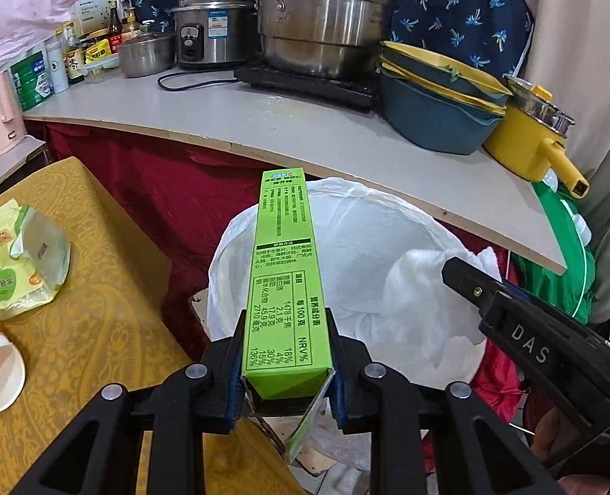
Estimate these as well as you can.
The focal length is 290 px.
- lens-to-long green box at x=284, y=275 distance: 111 millimetres
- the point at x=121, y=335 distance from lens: 189 millimetres
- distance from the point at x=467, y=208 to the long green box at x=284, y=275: 298 millimetres
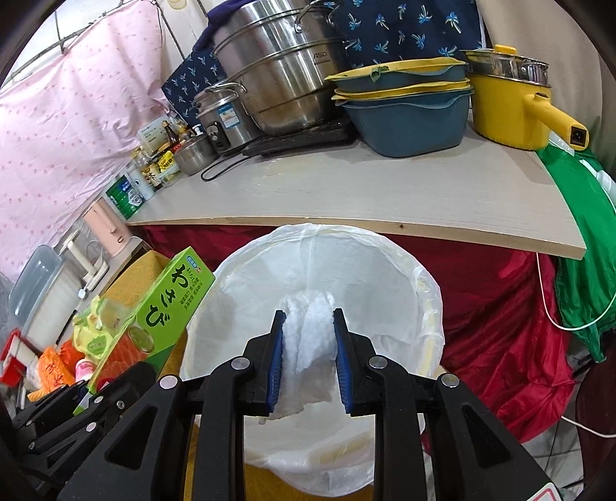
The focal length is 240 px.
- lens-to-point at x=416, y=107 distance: 237 millimetres
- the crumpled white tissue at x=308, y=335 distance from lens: 107 millimetres
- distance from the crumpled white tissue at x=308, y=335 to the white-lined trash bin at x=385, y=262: 148 millimetres
